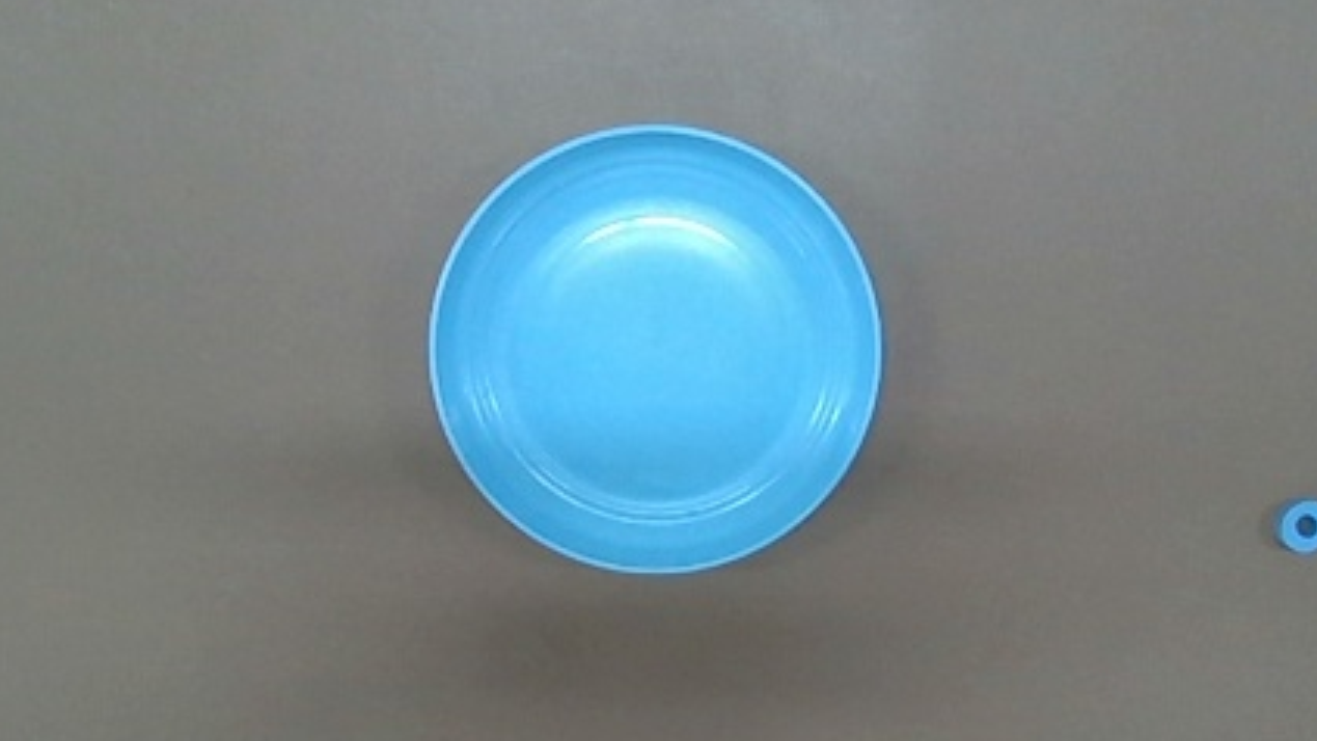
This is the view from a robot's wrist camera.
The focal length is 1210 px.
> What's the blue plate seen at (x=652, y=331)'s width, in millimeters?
197 mm
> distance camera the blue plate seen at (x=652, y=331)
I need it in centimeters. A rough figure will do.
54 cm
